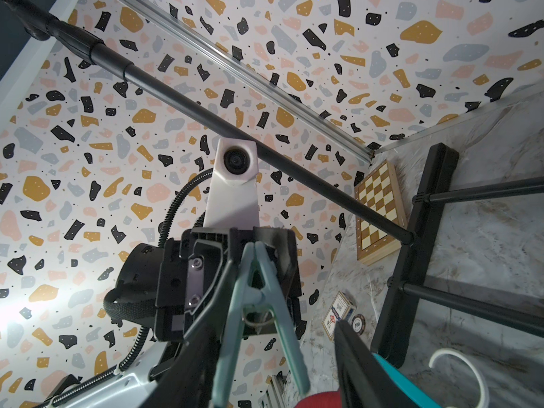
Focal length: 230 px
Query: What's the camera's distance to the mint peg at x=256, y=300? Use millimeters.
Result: 95
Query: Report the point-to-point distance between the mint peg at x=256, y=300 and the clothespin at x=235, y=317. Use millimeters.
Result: 10
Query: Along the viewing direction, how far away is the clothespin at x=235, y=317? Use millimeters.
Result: 92
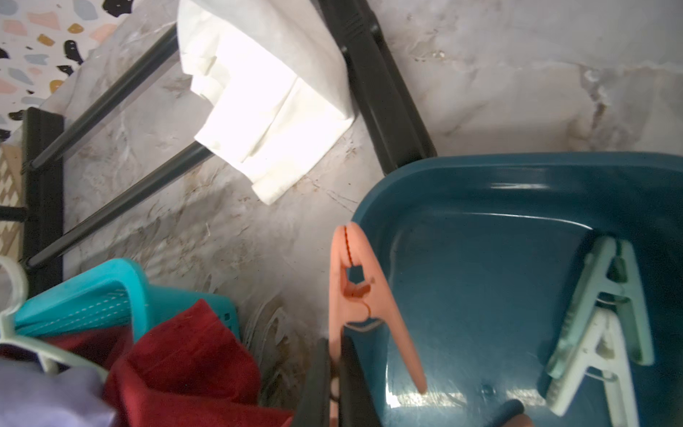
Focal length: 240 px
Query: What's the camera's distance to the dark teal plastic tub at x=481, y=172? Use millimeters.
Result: 122
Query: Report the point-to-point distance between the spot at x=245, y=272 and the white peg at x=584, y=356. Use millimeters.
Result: 251
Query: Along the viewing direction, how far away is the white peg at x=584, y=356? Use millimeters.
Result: 131
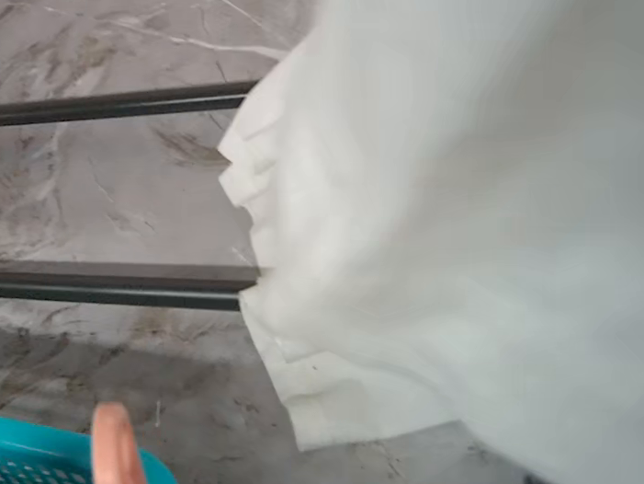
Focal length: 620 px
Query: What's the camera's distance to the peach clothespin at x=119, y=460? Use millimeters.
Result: 88
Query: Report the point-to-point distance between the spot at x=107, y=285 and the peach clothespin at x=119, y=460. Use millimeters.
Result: 348
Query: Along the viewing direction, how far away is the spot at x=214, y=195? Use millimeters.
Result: 466
